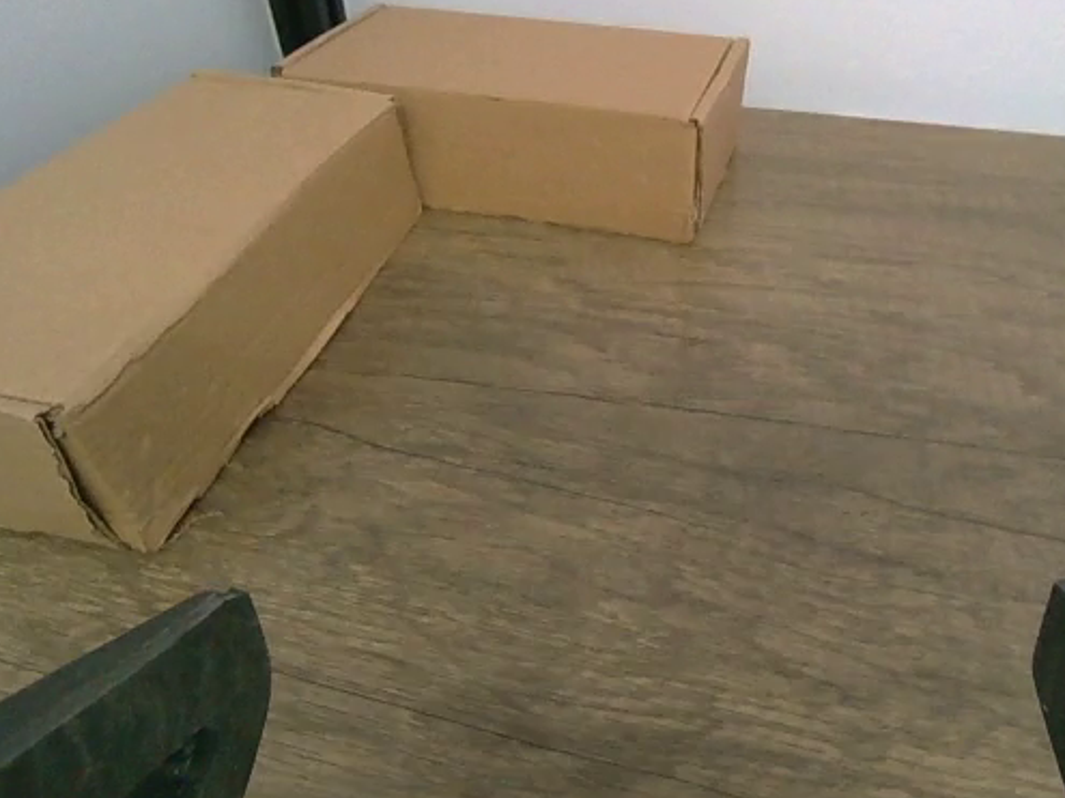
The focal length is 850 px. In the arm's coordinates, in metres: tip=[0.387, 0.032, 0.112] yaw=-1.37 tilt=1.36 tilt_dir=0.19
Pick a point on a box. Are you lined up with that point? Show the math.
Box: pixel (151, 285)
Spot straight below the gripper: below the image
Error right in the image ~ -0.135 m
Error up in the image ~ 0.136 m
Image right, in the arm's axes = (cos(yaw), sin(yaw)) = (cos(-1.37), sin(-1.37)) = (0.199, -0.980)
Image up, in the arm's axes = (-sin(yaw), cos(yaw)) = (0.980, 0.199)
Move = error right * image right + error up * image up = -0.135 * (0.199, -0.980) + 0.136 * (0.980, 0.199) = (0.106, 0.159) m
Target = tip + move = (0.387, 0.032) + (0.106, 0.159) = (0.493, 0.191) m
Length of the move = sqrt(0.106**2 + 0.159**2) = 0.191 m
Lined up (within 0.02 m)? 0.191 >= 0.02, so no
